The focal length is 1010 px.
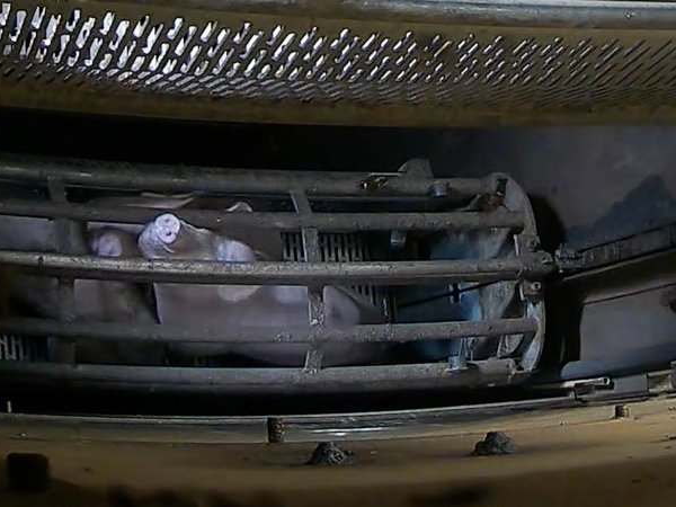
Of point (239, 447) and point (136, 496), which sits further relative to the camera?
point (239, 447)

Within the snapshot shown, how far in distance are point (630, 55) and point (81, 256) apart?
68 cm

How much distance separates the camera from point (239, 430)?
4.24 ft

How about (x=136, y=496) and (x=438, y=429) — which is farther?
(x=438, y=429)

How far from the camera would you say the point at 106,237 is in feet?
4.45

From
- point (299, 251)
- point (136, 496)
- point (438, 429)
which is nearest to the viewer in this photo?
point (136, 496)

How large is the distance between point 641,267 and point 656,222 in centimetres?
7

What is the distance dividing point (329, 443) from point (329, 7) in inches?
19.1

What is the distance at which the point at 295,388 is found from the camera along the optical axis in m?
1.34

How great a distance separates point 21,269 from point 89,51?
45cm

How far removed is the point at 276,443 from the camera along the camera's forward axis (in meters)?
1.17

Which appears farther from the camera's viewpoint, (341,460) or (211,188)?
(211,188)

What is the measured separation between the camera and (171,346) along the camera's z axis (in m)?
1.38

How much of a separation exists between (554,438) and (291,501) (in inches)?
18.7

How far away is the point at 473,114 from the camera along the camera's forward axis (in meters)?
0.98

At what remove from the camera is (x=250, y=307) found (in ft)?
4.64

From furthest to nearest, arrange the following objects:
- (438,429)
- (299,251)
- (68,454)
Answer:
(299,251), (438,429), (68,454)

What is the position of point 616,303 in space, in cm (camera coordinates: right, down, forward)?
(44, 8, 161)

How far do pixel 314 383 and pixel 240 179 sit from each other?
30 cm

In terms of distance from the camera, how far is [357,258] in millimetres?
1588

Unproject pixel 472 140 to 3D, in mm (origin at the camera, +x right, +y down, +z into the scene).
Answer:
(233, -196, 1746)

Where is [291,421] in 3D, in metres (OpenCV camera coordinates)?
(-0.06, 0.22, 1.33)

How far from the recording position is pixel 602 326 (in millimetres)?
1622
